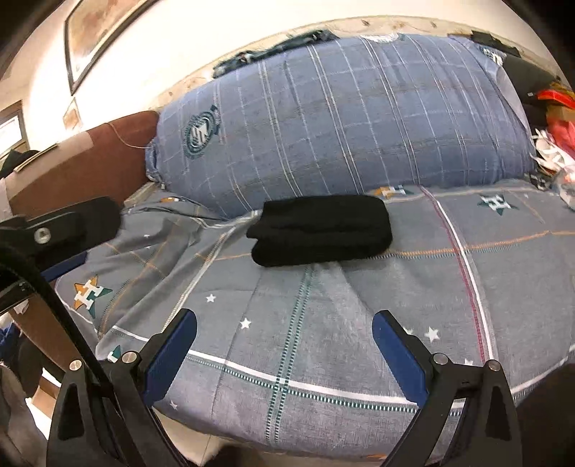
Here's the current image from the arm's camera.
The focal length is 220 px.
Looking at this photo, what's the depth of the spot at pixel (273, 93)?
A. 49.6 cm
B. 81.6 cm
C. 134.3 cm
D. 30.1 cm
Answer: A
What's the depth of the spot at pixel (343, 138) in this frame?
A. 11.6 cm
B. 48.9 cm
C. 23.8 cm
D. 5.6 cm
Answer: B
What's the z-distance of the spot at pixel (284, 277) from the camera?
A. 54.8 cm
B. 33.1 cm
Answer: B
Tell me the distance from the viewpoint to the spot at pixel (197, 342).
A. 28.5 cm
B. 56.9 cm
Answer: A
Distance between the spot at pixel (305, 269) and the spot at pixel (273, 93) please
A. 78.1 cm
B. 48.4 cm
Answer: B
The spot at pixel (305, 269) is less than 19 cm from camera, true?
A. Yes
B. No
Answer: B
